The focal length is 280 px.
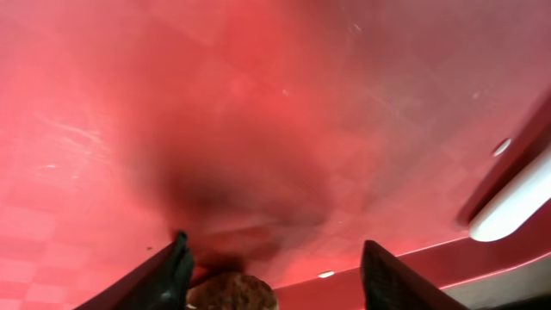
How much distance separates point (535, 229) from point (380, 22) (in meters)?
0.13

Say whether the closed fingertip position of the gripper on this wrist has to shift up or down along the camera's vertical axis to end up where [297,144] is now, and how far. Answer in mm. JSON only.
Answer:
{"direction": "up", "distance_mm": 37}

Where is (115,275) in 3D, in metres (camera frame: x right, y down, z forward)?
(-0.060, 0.045, 0.103)

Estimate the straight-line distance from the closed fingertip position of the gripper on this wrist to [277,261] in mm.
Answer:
25

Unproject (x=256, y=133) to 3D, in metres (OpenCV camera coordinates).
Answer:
(-0.005, -0.006, 0.075)

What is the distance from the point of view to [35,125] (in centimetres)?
6.2

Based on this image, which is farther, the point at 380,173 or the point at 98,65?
the point at 380,173

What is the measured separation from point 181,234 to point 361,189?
6.4 cm

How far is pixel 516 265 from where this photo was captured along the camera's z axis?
0.423 feet

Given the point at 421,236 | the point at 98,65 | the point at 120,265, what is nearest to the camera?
the point at 98,65

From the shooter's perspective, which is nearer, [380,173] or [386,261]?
[386,261]

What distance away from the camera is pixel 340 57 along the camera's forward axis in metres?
0.07

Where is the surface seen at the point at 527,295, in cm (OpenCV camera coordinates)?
(20.1, 11.2, 22.1)

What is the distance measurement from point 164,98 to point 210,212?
4.2 centimetres

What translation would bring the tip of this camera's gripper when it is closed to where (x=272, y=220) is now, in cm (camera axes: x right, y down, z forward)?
(0.0, -1.0, 0.5)

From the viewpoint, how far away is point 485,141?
0.10m

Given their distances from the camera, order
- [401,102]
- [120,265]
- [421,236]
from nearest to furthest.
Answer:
[401,102] < [120,265] < [421,236]

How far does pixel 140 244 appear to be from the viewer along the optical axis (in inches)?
3.72

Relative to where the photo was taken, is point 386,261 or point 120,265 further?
point 120,265

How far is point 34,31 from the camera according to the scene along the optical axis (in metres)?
0.05

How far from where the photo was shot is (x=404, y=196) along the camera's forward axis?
10.6 centimetres

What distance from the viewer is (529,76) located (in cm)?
8.1

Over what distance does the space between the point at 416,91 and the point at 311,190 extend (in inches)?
1.70

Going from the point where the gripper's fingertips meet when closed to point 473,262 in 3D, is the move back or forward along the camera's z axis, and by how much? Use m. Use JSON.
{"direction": "forward", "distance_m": 0.037}

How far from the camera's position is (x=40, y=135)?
0.06m

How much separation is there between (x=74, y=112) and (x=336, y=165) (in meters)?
0.07
